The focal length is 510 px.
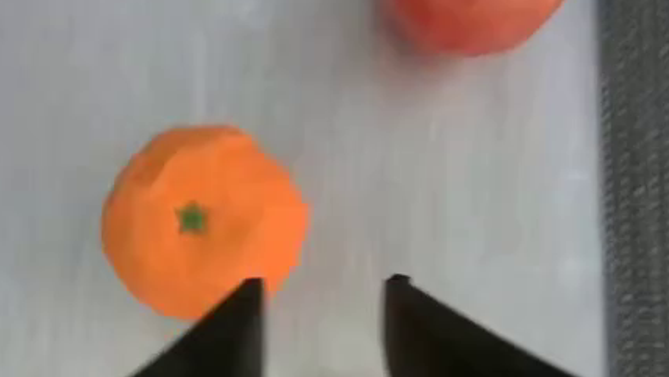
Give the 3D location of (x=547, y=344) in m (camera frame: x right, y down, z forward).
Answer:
(0.090, 0.067, 0.220)

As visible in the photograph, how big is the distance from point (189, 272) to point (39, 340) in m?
0.095

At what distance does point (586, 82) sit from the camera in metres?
0.237

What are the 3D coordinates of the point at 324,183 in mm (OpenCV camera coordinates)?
(-5, -2, 219)

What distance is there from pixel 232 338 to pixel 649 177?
220 millimetres

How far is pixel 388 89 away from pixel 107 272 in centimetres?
14.5

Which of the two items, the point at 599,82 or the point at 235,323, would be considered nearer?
the point at 235,323

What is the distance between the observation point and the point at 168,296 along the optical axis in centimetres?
15.7

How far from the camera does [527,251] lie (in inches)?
8.78

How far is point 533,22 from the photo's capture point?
0.188 m

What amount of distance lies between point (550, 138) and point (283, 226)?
13.2 cm

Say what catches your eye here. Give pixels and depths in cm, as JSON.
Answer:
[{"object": "orange", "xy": [203, 219], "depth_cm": 15.7}]

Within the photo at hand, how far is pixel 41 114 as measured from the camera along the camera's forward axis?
20.9 centimetres

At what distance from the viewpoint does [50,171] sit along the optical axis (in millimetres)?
205

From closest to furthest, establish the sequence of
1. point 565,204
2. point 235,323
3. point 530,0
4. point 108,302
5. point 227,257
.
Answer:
1. point 235,323
2. point 227,257
3. point 530,0
4. point 108,302
5. point 565,204

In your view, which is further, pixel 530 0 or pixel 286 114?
pixel 286 114

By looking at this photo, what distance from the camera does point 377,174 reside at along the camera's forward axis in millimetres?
222

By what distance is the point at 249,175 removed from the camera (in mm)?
164
